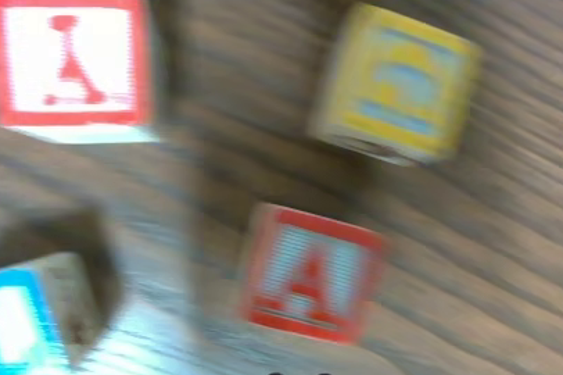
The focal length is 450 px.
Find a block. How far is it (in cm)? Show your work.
Position in the image: (312, 253)
Opposite edges: (296, 332), (323, 217)
Size in the image = √((323 − 296)² + (332 − 217)²) = 118 px
True size ≈ 2.9 cm
Distance = focal length × true size ÷ size in the image = 450 × 2.9 ÷ 118 = 11.1 cm
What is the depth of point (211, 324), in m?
0.14
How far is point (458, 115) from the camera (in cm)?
14.5
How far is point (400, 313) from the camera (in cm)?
14.8
